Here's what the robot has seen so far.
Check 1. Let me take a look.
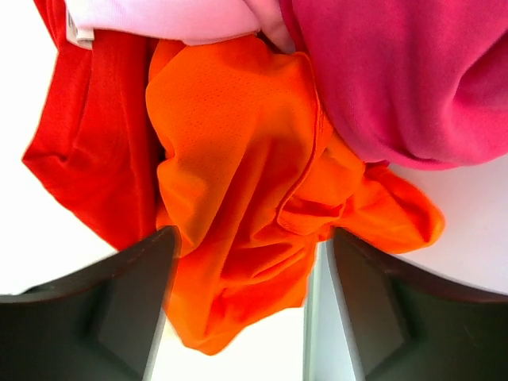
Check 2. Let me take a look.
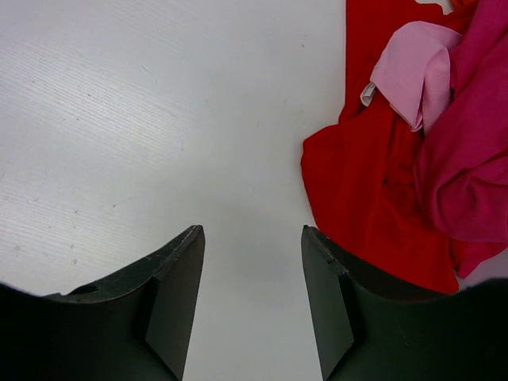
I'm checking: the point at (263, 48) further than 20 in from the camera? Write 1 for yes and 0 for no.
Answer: 0
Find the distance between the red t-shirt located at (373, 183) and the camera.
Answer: 12.6 in
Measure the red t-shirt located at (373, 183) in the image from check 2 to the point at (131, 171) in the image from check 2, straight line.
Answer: 9.7 in
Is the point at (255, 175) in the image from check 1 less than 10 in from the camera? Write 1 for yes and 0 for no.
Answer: 1
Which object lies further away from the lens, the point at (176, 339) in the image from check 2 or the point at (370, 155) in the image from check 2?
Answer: the point at (370, 155) in the image from check 2
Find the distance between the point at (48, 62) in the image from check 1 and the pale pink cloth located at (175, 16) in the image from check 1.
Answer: 4.4 in
